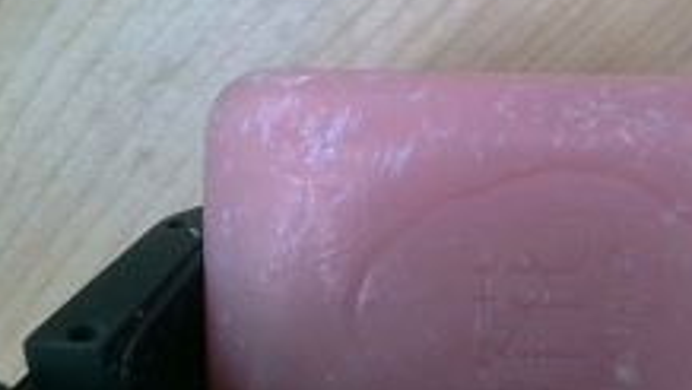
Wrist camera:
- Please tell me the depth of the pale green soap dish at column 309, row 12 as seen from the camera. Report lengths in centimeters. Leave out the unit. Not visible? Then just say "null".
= null
- If I'm looking through this camera, how far away is the pink soap bar at column 550, row 309 (centimeters)? Leave out the unit. Not visible? Then just say "null".
= 6.7
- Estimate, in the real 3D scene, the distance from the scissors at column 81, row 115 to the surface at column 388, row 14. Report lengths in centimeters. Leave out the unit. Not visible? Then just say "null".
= null
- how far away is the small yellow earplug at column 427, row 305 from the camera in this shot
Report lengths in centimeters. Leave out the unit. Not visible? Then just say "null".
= null
